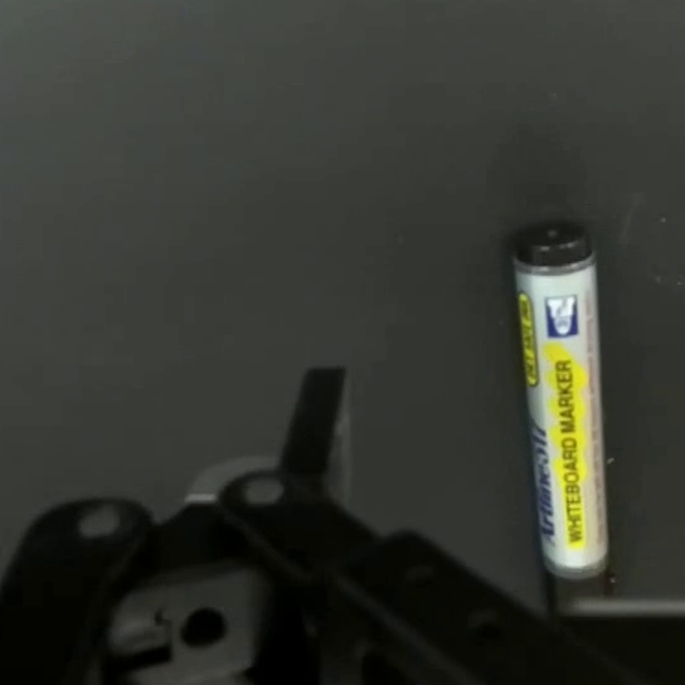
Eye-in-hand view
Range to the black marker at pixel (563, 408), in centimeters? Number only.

22.3

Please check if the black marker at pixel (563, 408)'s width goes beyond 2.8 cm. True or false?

false

